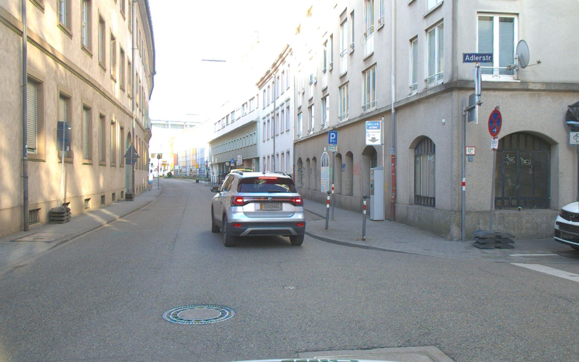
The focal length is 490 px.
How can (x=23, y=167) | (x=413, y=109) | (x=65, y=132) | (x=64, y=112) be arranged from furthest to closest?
(x=64, y=112) → (x=65, y=132) → (x=413, y=109) → (x=23, y=167)

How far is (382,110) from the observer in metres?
16.3

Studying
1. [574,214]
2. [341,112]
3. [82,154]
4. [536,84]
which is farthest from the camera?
[341,112]

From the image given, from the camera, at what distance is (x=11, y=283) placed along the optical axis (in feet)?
23.3

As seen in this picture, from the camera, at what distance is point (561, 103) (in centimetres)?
1211

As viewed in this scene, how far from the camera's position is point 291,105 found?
33926mm

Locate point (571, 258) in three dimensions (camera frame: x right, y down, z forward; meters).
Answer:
(5.39, 1.48, 9.47)

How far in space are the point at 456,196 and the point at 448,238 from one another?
0.98m

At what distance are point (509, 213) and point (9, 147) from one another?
12.3 meters

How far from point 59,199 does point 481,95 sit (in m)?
13.0

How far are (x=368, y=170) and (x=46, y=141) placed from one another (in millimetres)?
11170

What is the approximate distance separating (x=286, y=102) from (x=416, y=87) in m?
22.3

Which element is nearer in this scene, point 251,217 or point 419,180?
point 251,217

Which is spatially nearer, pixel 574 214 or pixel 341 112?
pixel 574 214

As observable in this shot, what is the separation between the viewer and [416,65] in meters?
14.4

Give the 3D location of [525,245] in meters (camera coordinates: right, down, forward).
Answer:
(5.12, 1.41, 10.78)

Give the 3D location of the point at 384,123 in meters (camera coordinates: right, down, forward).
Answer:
(2.88, -1.67, 15.63)

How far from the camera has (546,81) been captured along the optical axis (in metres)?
12.0

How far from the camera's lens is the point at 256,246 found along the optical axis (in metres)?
10.1

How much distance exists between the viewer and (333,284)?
261 inches

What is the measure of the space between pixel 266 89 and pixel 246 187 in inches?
1418

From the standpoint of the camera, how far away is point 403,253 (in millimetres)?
9516

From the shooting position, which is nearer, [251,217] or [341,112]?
[251,217]
